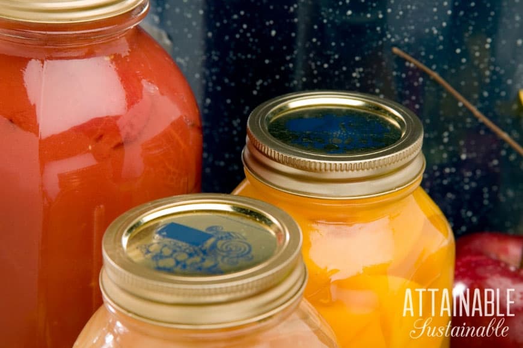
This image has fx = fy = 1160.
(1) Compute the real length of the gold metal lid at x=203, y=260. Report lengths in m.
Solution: 0.070m.
